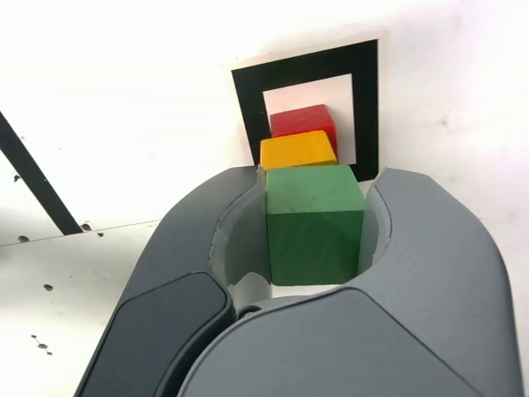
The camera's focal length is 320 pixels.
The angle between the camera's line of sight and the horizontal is 56 degrees.
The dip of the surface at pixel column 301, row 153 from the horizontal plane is 86 degrees.
